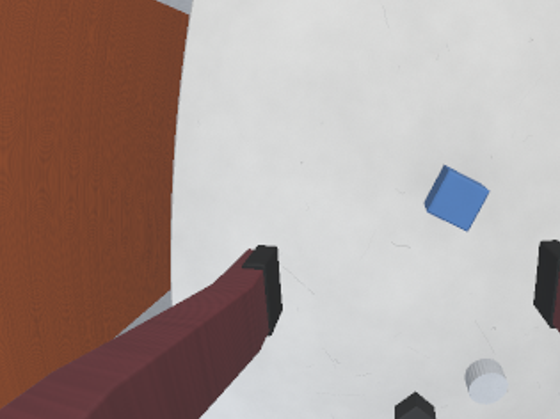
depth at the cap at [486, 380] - 25.0 centimeters
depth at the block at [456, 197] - 22.3 centimeters
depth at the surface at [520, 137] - 23.0 centimeters
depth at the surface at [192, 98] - 27.3 centimeters
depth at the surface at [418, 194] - 25.2 centimeters
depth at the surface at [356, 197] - 26.2 centimeters
